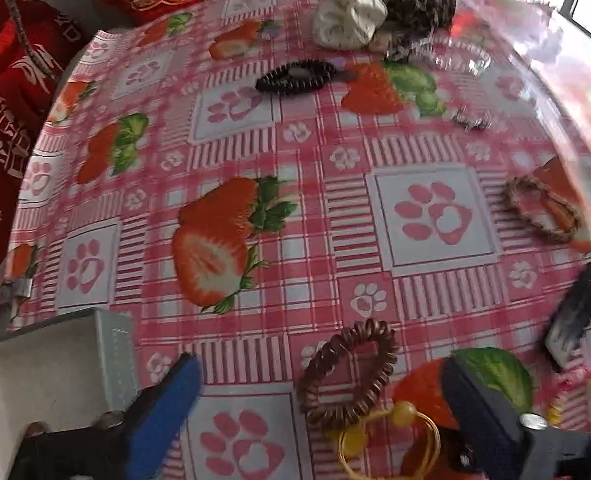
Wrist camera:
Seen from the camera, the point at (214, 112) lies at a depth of 237 millimetres.
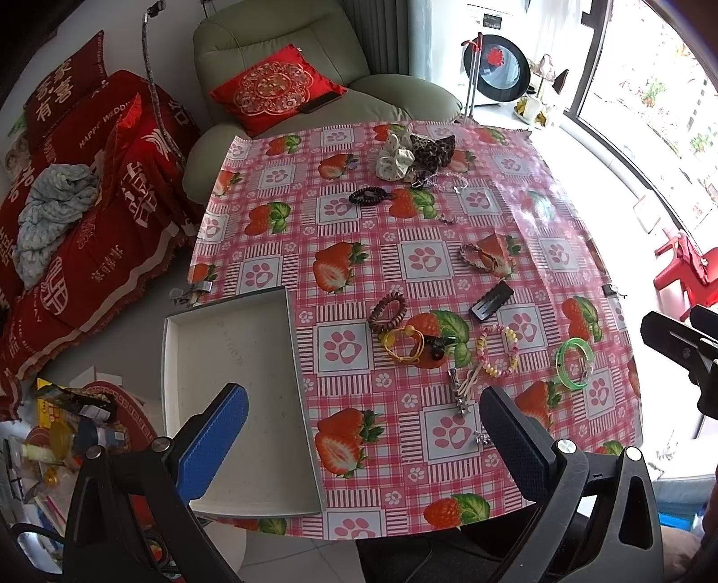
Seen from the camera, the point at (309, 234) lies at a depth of 436 millimetres.
